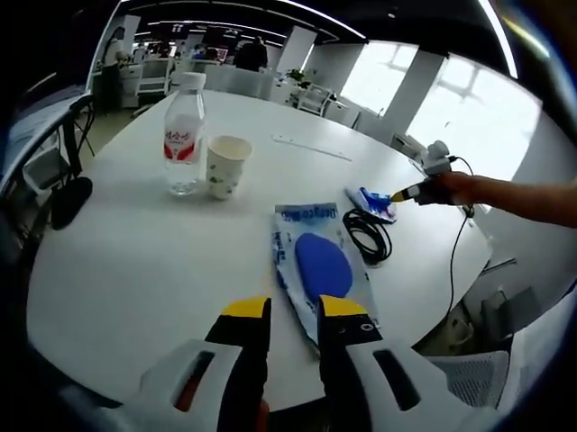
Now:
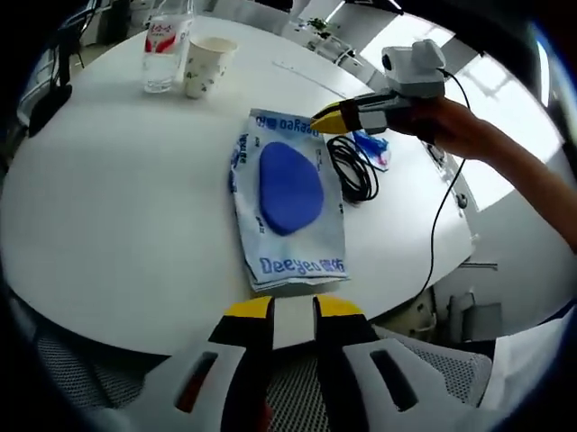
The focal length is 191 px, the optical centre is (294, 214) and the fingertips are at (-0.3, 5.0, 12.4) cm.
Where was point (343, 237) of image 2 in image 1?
[371, 297]
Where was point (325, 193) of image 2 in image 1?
[352, 267]
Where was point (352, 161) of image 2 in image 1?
[363, 226]
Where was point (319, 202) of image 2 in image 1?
[349, 276]
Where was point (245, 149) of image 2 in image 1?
[282, 247]
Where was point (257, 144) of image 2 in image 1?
[290, 239]
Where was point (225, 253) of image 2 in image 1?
[291, 335]
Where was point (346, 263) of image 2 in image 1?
[378, 316]
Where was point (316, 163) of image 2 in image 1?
[339, 242]
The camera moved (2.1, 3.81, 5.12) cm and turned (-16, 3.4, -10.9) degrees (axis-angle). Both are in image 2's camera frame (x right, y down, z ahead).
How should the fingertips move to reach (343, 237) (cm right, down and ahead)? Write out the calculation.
Match in image 1: (371, 297)
Lens distortion: too large to triangulate
Depth by eye ≈ 19.7 cm
Right of the camera = (x - centre x) · depth / focal length = (343 - 294) · 19.7 / 191 = 5.1 cm
Down from the camera = (y - centre y) · depth / focal length = (237 - 214) · 19.7 / 191 = 2.4 cm
From the fingertips = (right, down, depth) - fingertips = (5.1, 2.4, 19.7) - (-0.3, 5.0, 12.4) = (5.4, -2.6, 7.3) cm
Is that point where the fingertips would close? no
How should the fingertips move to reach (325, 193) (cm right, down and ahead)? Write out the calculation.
Match in image 1: (352, 267)
Lens distortion: too large to triangulate
Depth by eye ≈ 21.6 cm
Right of the camera ≈ 3.6 cm
Down from the camera ≈ -2.5 cm
From the fingertips = (right, down, depth) - fingertips = (3.6, -2.5, 21.6) - (-0.3, 5.0, 12.4) = (3.9, -7.5, 9.2) cm
Is that point where the fingertips would close? no
